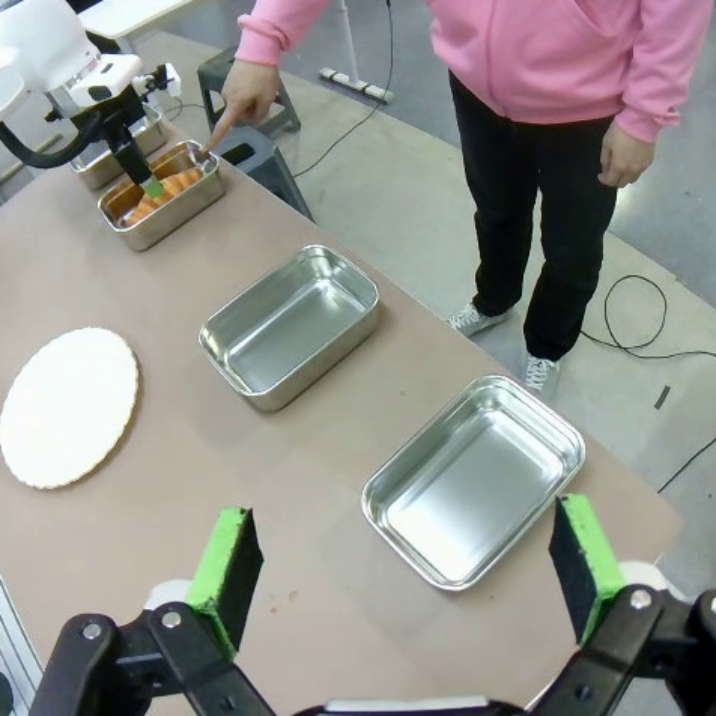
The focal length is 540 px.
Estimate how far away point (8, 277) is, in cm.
77.1
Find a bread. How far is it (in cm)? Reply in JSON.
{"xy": [176, 182], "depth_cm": 76.0}
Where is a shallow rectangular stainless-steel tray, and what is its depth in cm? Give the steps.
Pixel: (468, 486)
Edges: (400, 554), (546, 408)
Size in pixels = √((546 - 400)² + (554 - 408)²) = 206 px
Actual size ≈ 18.7 cm
Depth = focal length × actual size / size in pixels = 540 × 18.7 / 206 = 49.0 cm
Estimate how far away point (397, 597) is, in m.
0.458
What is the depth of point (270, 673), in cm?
43.3
